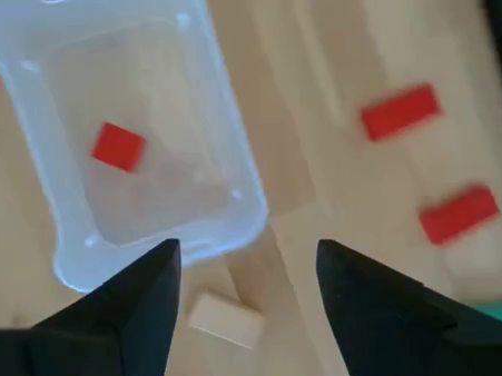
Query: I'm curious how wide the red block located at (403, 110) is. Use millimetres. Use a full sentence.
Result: To grasp the red block located at (403, 110), the gripper must open about 28 mm.
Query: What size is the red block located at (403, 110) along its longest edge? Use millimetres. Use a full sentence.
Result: The longest visible dimension of the red block located at (403, 110) is 65 mm.
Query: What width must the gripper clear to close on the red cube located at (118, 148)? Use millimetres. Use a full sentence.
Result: A gripper closing on the red cube located at (118, 148) needs an opening of about 34 mm.
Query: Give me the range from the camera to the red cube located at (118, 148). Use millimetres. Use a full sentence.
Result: From the viewpoint of this photo, the red cube located at (118, 148) is 269 mm away.
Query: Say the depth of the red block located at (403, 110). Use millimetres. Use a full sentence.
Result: The red block located at (403, 110) lies at roughly 303 mm from the camera.
